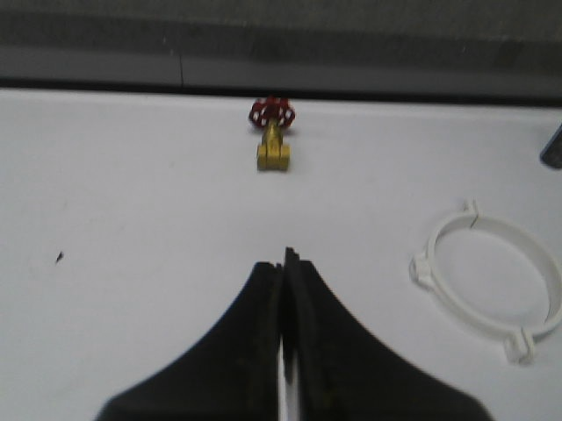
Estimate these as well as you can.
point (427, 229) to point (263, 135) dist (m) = 0.197
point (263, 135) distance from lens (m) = 0.472
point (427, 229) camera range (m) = 0.430
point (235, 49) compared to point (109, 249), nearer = point (109, 249)
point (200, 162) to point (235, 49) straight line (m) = 0.139
